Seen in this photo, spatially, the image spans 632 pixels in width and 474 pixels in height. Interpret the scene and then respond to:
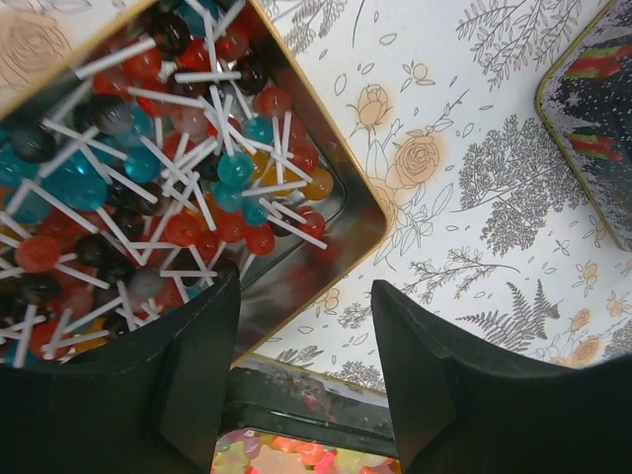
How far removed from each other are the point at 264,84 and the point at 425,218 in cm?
11.8

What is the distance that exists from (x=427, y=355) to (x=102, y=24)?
16.2cm

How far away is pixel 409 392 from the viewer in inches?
3.80

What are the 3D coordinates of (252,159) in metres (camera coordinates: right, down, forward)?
(-0.024, -0.034, 0.165)

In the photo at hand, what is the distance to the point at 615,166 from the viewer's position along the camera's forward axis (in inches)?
8.17

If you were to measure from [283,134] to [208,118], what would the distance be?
33 mm

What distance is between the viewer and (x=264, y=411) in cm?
17.9

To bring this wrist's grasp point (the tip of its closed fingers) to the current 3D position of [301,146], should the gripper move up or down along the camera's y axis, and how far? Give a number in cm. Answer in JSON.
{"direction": "up", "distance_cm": 5.9}

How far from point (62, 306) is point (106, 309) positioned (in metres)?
0.017

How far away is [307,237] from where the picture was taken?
0.567ft

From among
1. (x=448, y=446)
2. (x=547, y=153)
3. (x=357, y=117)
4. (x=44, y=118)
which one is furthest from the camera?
(x=547, y=153)

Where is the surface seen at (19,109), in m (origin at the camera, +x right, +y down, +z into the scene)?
(-0.098, -0.045, 0.130)

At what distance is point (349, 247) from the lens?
6.71 inches

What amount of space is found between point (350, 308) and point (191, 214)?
111 millimetres

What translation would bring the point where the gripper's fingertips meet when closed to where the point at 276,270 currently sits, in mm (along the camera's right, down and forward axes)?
(-15, -3, 53)

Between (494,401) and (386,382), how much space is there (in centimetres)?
7.3

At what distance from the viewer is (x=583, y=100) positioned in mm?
190

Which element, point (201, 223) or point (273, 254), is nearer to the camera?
point (201, 223)

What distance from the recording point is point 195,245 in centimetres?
17.1

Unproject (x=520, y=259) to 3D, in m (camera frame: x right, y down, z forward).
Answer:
(0.143, 0.013, 0.259)

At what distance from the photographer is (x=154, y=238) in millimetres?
160

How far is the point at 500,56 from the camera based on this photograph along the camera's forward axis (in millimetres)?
200

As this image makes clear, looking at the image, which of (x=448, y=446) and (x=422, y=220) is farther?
(x=422, y=220)

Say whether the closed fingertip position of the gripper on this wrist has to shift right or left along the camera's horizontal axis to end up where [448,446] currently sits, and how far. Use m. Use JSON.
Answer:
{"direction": "right", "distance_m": 0.027}

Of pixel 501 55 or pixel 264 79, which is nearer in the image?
pixel 264 79

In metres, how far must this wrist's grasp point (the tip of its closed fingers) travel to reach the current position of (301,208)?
0.055

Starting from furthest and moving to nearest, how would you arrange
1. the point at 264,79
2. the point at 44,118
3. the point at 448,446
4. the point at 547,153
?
the point at 547,153 → the point at 264,79 → the point at 44,118 → the point at 448,446
